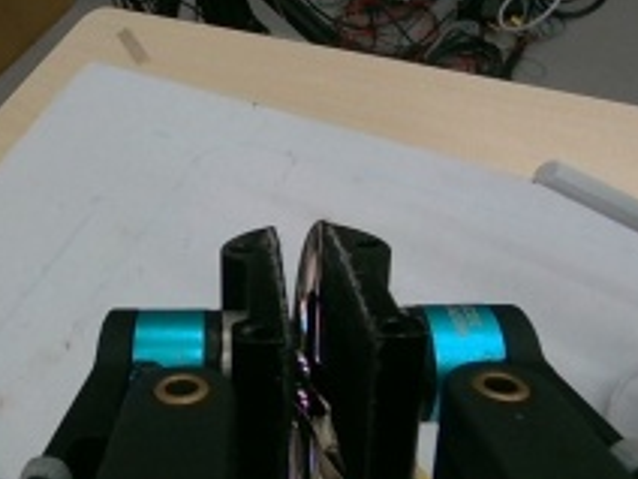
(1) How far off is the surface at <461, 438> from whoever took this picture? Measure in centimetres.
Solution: The surface at <461, 438> sits about 7.0 cm away.
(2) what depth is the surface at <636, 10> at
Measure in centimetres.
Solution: Roughly 130.9 cm.
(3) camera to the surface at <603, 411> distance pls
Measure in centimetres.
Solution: 29.7 cm.
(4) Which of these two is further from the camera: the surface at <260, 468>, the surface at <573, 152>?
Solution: The surface at <573, 152> is more distant.
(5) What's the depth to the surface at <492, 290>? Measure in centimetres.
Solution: Around 34.3 cm.
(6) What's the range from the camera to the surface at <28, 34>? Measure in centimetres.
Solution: Its depth is about 185.9 cm.
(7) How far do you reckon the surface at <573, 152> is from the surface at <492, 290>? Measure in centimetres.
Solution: Somewhere around 10.7 cm.
